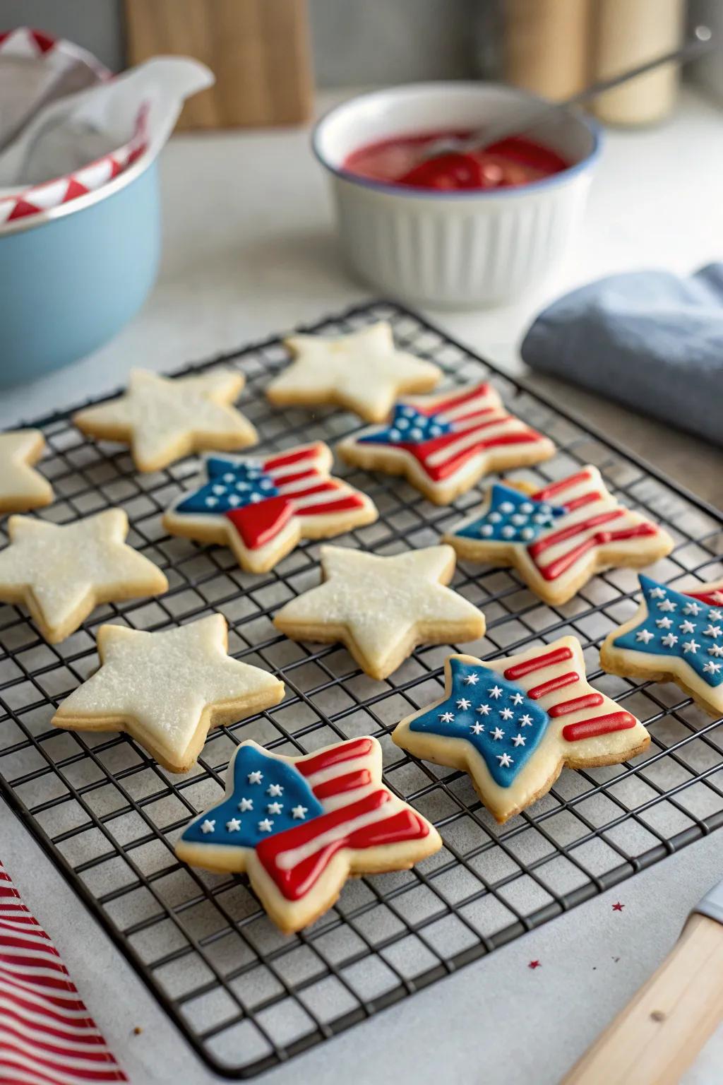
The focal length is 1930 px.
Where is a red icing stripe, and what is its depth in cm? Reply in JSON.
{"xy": [591, 544], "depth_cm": 56.4}
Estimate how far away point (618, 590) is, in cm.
56.5
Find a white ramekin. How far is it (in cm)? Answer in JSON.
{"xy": [453, 222], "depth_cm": 69.1}
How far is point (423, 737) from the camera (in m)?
0.499
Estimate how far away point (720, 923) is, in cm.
45.1
